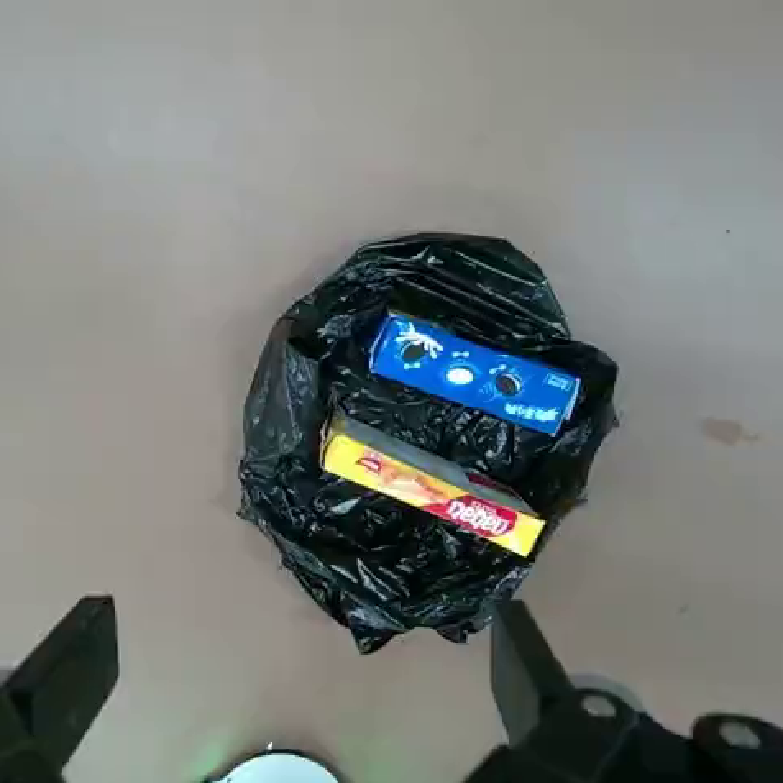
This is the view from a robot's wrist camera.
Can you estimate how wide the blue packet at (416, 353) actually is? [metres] Edge to edge, the blue packet at (416, 353) spans 0.051 metres.
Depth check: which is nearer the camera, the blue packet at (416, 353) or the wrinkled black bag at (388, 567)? When the blue packet at (416, 353) and the wrinkled black bag at (388, 567) are compared by distance to the camera, the closer is the blue packet.
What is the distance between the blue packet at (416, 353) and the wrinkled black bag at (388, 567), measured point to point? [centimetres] The distance of the blue packet at (416, 353) from the wrinkled black bag at (388, 567) is about 22.0 centimetres.
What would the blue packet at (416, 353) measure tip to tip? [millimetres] Measured end to end, the blue packet at (416, 353) is approximately 182 millimetres.
